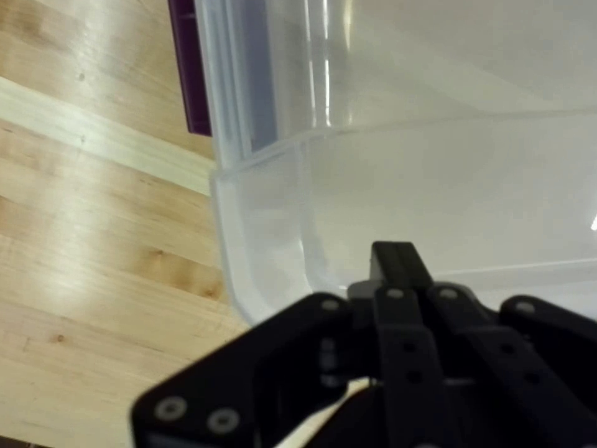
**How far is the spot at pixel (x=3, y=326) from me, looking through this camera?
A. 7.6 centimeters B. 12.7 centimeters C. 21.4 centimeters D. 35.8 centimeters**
D

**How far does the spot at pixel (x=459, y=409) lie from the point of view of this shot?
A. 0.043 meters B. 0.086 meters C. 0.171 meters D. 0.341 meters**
B

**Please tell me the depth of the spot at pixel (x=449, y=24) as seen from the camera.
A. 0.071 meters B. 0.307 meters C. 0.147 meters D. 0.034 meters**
B

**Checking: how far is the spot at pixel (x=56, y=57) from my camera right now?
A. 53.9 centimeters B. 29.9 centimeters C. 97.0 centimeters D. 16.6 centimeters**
B

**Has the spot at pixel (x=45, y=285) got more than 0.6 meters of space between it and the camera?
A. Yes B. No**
B

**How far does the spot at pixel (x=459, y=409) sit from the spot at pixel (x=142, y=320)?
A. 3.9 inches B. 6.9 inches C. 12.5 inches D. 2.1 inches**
C

